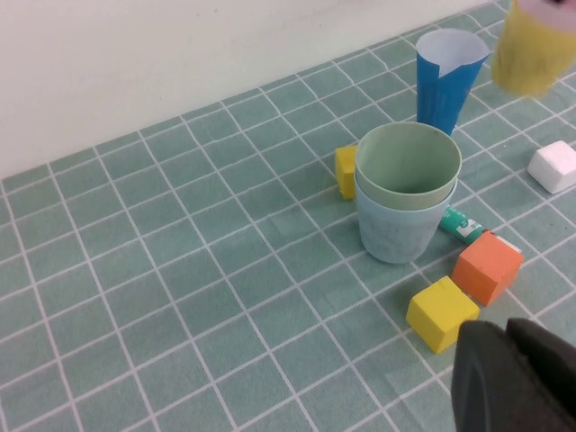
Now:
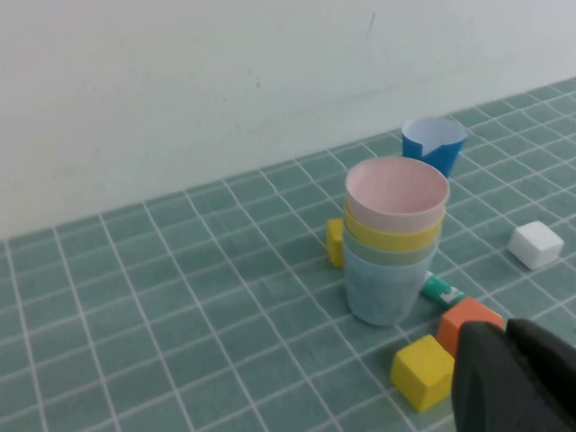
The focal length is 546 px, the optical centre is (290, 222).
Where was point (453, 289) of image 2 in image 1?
[470, 221]
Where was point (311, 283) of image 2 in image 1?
[322, 219]
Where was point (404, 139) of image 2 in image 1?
[419, 57]
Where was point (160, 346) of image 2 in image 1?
[172, 293]
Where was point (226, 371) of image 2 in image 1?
[240, 317]
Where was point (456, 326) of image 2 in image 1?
[474, 266]
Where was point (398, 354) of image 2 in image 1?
[414, 298]
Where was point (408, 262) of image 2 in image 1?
[426, 206]
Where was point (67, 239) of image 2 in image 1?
[63, 178]
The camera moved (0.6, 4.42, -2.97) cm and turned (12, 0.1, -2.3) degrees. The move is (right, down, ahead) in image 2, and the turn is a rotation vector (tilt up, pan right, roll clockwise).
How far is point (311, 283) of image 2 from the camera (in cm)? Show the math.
In image 1: (322, 219)
Lens distortion: small
With the camera's turn undone = (322, 219) rotated by (-12, -0.1, 2.3) degrees = (319, 336)
Shift in y = 336 - 283 = 53 px
Pixels from centre = 336 - 222 = 114 px
Depth = (focal length × move down - pixels from centre × move ahead) / shift = (546 × 4.42 - 114 × (-2.97)) / 53 = (2413.32 - (-338.58)) / 53 = 2751.9 / 53 = 51.9 cm
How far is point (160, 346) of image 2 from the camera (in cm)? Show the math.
In image 1: (172, 293)
Lens distortion: small
With the camera's turn undone = (172, 293) rotated by (-12, -0.1, 2.3) degrees = (160, 409)
Shift in y = 409 - 346 = 63 px
Pixels from centre = 409 - 222 = 187 px
Depth = (focal length × move down - pixels from centre × move ahead) / shift = (546 × 4.42 - 187 × (-2.97)) / 63 = (2413.32 - (-555.39)) / 63 = 2968.71 / 63 = 47.1 cm
